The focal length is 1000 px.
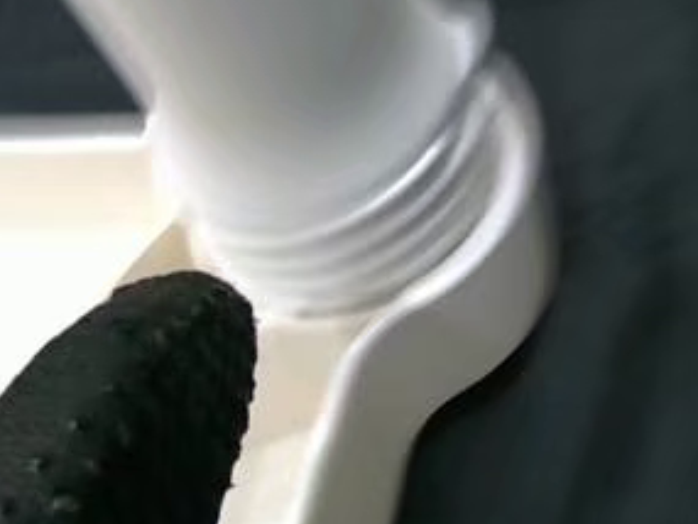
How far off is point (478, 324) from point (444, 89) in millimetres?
39

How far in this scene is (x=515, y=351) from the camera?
0.18 meters

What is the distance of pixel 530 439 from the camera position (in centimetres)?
17.2

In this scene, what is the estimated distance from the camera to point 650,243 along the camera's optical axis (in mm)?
185

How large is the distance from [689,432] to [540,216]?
0.146 feet

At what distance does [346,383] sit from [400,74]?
1.73 inches

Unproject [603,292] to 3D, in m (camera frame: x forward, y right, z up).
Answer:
(0.183, 0.048, -0.006)

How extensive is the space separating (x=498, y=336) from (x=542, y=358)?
0.02m

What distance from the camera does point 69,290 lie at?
0.652ft

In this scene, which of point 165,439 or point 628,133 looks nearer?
point 165,439

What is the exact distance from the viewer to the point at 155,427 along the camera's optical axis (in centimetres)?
7.8

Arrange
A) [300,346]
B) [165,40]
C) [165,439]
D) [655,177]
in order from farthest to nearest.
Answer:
[655,177] → [300,346] → [165,40] → [165,439]

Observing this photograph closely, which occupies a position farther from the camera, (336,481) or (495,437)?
(495,437)

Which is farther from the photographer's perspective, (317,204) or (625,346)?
(625,346)

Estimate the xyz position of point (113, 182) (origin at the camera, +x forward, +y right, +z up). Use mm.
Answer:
(203, -46, 16)

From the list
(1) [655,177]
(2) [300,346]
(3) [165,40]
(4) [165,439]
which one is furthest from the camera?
(1) [655,177]

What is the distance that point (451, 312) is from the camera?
152 millimetres

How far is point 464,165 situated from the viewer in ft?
0.48

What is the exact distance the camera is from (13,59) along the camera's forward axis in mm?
266

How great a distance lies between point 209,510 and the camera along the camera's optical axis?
88 millimetres

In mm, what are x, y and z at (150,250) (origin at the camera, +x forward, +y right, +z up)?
(181, -34, 2)

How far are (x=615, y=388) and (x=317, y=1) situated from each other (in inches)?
3.45

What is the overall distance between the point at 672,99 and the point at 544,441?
0.08 m
